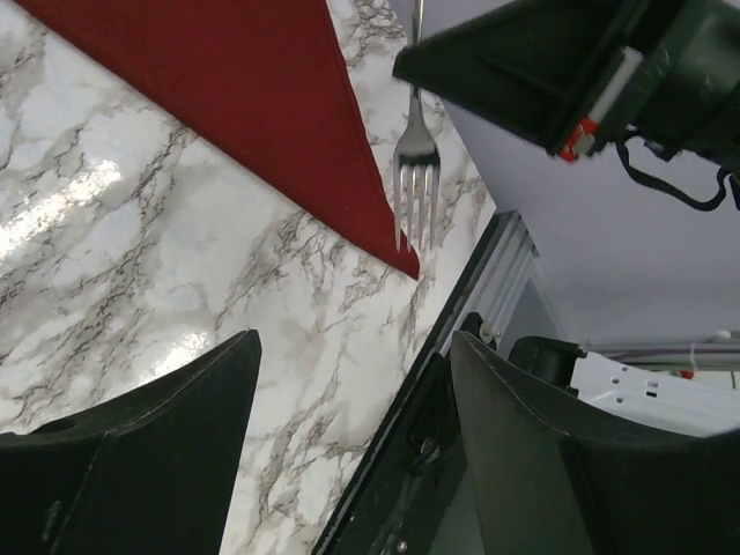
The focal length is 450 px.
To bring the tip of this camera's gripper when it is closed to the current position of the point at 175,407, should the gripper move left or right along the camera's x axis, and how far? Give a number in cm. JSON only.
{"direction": "left", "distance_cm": 3.2}

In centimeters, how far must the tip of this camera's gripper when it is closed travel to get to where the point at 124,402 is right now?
7.5

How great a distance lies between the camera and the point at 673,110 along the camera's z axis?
198mm

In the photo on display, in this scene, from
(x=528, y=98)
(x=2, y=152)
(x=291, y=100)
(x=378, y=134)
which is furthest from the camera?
(x=378, y=134)

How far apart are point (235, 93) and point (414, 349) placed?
1.025 feet

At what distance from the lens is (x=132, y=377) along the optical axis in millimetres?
299

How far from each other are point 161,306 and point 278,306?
0.097 m

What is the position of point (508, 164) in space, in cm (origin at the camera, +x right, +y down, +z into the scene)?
(19.4, -17.0, 64.9)

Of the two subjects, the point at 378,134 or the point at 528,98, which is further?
the point at 378,134

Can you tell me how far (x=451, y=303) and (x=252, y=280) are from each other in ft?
0.921

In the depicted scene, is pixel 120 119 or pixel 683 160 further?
pixel 683 160

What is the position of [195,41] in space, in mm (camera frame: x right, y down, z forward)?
(-140, -191, 354)

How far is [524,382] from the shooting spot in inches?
3.88

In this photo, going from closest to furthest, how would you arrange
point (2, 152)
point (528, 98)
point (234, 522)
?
point (528, 98), point (2, 152), point (234, 522)

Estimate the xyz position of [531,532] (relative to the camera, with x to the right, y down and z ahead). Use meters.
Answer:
(0.027, 0.042, 0.076)

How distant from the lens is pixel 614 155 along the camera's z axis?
574 mm

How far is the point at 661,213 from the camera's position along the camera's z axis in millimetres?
594

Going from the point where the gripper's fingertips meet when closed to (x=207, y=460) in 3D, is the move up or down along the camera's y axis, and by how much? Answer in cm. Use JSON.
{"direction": "down", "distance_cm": 2.2}

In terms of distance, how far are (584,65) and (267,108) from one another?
0.280 metres

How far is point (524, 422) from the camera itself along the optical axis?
0.258 ft

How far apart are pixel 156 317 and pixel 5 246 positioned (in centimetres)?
9.4

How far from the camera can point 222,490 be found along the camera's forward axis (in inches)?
4.48

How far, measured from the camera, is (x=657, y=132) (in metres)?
0.210

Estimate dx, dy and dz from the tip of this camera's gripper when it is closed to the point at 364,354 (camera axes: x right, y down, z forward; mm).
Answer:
(-2, 52, 303)

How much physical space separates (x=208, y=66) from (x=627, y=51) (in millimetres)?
305

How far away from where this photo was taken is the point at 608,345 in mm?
784

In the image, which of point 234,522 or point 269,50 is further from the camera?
point 269,50
